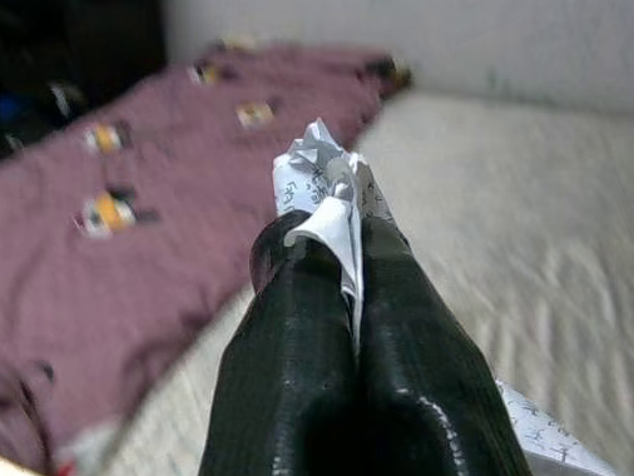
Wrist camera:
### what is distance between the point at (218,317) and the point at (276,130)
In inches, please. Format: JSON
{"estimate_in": 19.7}

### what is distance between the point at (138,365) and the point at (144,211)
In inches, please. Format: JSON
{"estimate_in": 13.0}

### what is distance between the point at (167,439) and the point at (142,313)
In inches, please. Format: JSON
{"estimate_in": 6.1}

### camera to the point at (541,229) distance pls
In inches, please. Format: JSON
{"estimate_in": 31.7}

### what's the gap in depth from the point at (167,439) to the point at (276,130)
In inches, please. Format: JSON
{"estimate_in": 20.5}

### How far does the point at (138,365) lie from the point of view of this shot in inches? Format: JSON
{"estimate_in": 21.4}

